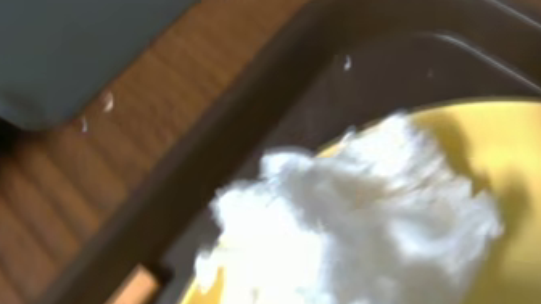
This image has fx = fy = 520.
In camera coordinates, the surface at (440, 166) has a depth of 116 mm.
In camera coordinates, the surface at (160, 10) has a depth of 189 mm.
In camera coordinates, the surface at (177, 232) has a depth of 165 mm.
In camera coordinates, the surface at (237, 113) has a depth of 177 mm.
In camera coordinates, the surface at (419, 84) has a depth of 170 mm.
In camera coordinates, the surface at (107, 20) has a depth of 177 mm.
